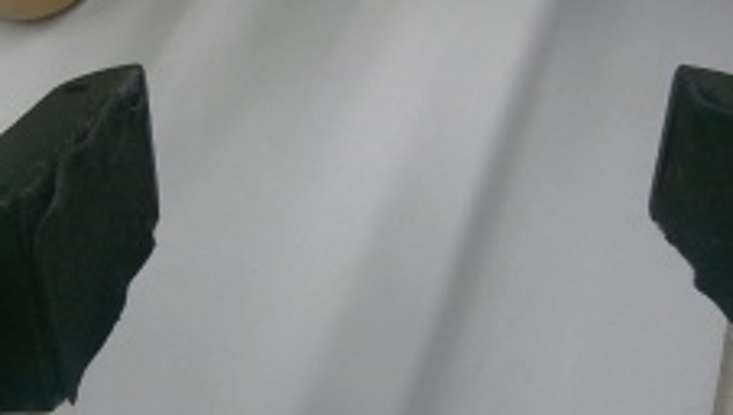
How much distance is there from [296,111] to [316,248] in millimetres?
49

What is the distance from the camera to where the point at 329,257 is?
0.216 metres

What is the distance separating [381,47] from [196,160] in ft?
0.250

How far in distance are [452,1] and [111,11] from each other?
12.5 centimetres

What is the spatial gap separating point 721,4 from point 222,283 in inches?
8.22

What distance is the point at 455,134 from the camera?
235mm

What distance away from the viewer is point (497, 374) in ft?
0.673

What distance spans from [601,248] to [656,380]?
4.1cm

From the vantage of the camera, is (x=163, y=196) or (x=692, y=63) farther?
(x=692, y=63)

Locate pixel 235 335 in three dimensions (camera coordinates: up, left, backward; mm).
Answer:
(-37, 38, -207)

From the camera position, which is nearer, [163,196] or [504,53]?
[163,196]

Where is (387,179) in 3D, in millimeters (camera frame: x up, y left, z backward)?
(9, -7, -227)

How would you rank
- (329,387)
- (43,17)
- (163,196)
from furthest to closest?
(43,17) > (163,196) > (329,387)

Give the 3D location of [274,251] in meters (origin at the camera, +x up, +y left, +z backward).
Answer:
(-0.013, 0.028, -0.217)

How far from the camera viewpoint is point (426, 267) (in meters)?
0.216

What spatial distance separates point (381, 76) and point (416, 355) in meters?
0.095

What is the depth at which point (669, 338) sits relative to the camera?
0.691 ft

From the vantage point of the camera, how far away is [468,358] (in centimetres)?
20.6

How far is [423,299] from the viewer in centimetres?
21.2

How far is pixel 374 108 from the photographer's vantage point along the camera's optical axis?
237mm

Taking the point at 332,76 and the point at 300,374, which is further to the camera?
the point at 332,76

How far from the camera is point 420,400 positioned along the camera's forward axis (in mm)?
201

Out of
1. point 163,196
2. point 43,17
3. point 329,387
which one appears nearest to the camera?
point 329,387
